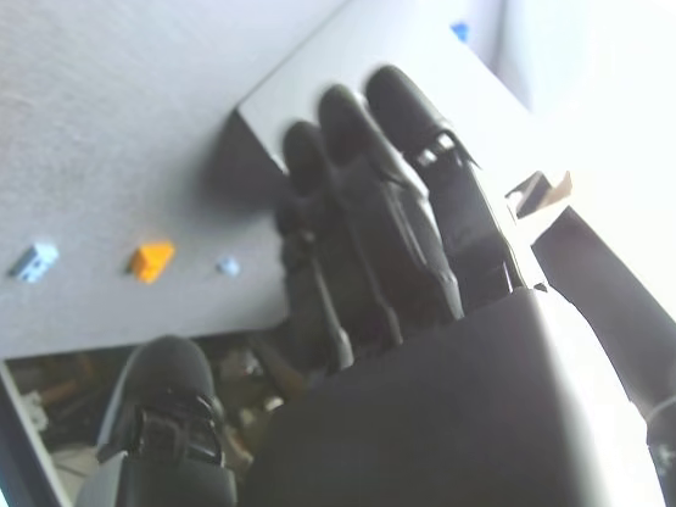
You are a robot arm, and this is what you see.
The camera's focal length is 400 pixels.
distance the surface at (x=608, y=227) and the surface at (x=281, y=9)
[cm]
47.3 cm

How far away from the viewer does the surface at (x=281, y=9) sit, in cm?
26.6 cm

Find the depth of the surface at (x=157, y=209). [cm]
35.4 cm

